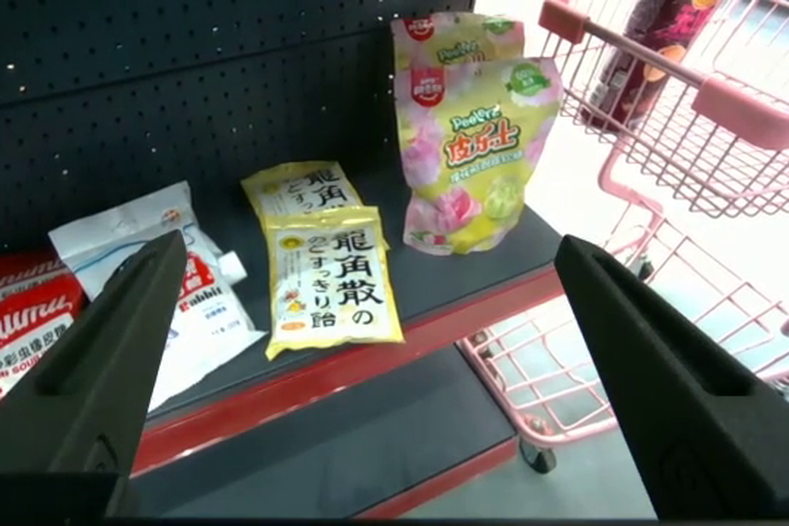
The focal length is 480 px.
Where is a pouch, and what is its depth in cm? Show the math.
Location: (471, 132)
Edges: (476, 63), (489, 247)
Size in the image = √((489 − 476)² + (247 − 63)²) = 184 px
Actual size ≈ 19.7 cm
Depth = focal length × actual size / size in the image = 480 × 19.7 / 184 = 51.4 cm
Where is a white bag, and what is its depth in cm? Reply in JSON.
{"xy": [205, 333], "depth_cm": 44.5}
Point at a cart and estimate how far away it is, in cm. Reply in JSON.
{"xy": [734, 110], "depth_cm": 38.6}
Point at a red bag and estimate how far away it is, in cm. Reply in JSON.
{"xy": [2, 344], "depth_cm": 42.1}
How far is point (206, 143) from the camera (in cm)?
57.4
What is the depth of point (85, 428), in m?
0.074
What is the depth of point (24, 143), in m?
0.488
